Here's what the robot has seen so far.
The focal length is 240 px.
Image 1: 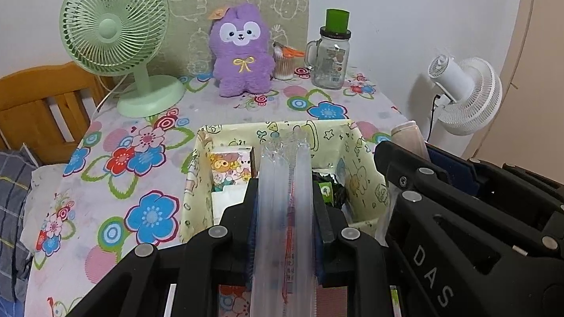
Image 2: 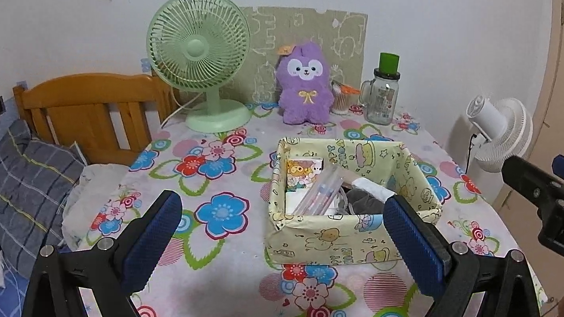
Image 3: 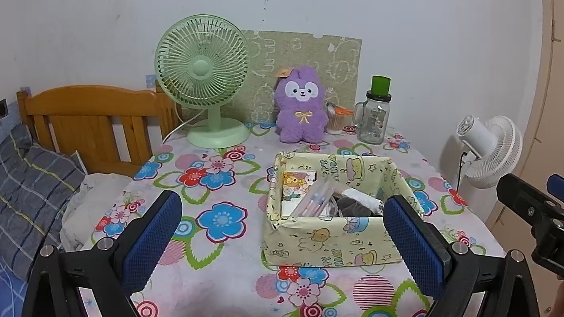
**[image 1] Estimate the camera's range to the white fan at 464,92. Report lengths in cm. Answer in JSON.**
{"answer_cm": 61.7}

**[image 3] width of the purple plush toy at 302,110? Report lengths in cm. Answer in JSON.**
{"answer_cm": 13.1}

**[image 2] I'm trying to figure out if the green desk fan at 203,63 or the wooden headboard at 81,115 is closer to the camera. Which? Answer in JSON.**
{"answer": "green desk fan"}

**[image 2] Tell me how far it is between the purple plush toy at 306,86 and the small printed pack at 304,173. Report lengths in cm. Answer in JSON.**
{"answer_cm": 30.4}

